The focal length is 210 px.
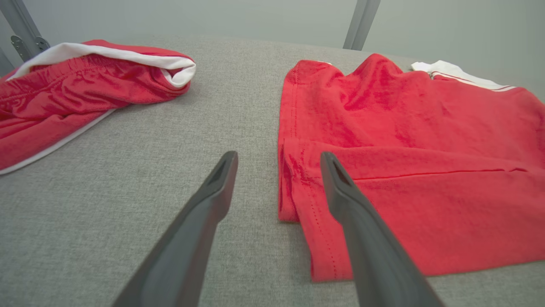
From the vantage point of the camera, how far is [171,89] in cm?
20.0

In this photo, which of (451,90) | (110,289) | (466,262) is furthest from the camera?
(451,90)

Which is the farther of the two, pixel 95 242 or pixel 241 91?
pixel 241 91

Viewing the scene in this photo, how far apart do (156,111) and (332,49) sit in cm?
31.3

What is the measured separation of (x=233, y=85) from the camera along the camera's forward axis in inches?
9.61

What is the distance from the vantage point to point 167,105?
20.9 centimetres

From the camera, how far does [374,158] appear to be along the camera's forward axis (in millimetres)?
167

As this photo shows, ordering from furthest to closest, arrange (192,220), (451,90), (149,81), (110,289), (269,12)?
1. (269,12)
2. (451,90)
3. (149,81)
4. (110,289)
5. (192,220)

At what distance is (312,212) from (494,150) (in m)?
0.220

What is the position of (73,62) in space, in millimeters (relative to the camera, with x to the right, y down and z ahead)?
(-175, -75, 175)

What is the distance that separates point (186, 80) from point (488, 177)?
0.889 ft

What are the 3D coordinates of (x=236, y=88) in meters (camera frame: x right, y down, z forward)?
(-0.040, -0.067, 0.239)

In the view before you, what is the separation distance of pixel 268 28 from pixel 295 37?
0.298ft

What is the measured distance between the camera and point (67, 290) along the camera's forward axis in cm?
10.9

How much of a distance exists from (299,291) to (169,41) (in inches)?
15.43

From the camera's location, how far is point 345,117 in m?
0.202

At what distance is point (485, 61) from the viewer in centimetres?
74.5

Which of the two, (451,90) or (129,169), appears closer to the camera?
(129,169)

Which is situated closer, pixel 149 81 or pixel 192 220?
pixel 192 220

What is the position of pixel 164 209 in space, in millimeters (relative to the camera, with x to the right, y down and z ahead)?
(-74, 43, 141)

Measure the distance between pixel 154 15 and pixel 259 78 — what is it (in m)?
0.559

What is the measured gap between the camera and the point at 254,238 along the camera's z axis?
13.6 centimetres

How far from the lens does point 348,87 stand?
0.243 meters
